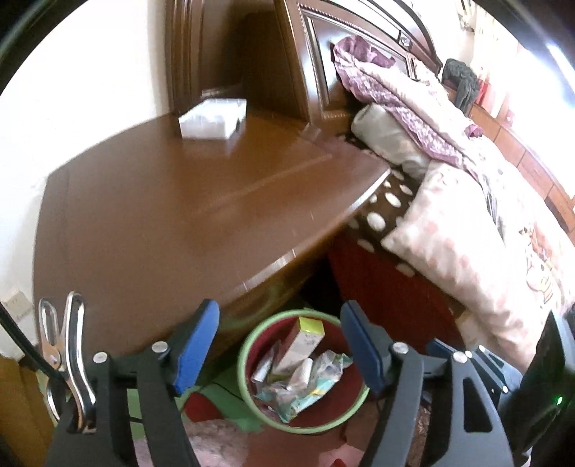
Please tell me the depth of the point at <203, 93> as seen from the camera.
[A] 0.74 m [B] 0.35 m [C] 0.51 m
[B] 0.35 m
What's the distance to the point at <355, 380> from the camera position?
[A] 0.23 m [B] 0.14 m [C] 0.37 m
[C] 0.37 m
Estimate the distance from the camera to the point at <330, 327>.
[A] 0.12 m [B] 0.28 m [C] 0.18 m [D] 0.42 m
[D] 0.42 m
